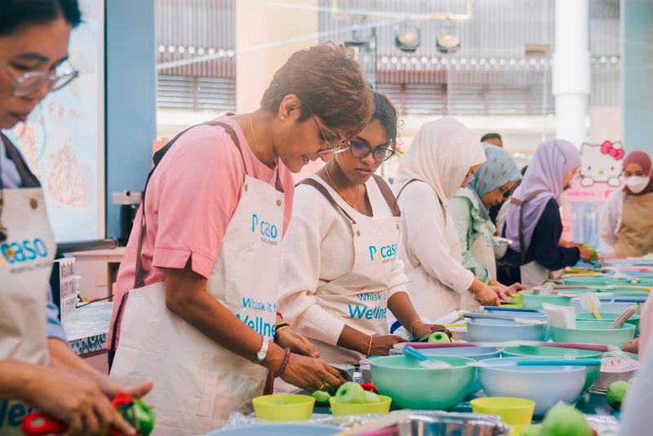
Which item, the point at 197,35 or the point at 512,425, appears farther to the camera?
the point at 197,35

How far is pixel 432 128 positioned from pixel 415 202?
51cm

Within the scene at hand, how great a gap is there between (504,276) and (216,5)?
27.3ft

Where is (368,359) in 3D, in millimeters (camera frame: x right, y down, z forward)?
(100, 337, 1698)

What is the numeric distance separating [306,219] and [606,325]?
919 millimetres

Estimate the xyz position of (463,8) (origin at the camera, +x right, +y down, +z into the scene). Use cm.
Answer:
(210, -322, 1099)

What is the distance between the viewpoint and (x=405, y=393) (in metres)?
1.37

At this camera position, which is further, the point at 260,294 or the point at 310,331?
the point at 310,331

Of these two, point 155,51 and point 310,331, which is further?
point 155,51

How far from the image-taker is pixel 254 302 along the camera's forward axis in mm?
1671

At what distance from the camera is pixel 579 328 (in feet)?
6.29

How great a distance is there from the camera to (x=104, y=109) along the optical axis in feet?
15.8

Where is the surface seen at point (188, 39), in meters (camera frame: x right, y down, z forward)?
(-2.22, -2.86, 11.44)

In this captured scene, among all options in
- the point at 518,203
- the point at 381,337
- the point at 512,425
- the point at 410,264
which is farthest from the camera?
the point at 518,203

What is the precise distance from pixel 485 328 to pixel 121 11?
153 inches

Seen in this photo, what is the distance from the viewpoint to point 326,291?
228 centimetres

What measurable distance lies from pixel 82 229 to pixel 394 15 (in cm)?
764

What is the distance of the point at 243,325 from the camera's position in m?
1.57

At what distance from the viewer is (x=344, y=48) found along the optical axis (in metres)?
1.77

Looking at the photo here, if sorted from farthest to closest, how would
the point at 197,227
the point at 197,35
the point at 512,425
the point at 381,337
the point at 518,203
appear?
the point at 197,35
the point at 518,203
the point at 381,337
the point at 197,227
the point at 512,425

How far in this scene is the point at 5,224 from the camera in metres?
1.06

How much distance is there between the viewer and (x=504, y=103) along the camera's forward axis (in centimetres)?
1137

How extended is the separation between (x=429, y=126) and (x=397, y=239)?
3.55 ft
